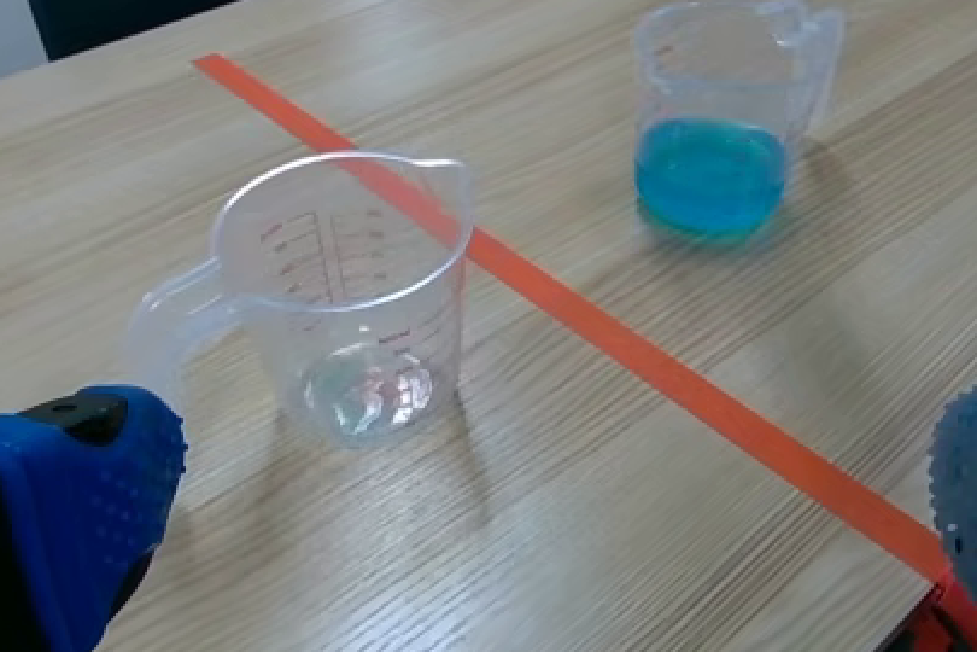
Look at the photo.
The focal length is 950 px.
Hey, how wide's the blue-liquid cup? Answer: roughly 3.2 in
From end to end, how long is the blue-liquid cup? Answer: roughly 4.6 in
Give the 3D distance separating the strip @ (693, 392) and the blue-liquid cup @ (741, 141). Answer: roughly 4.9 in
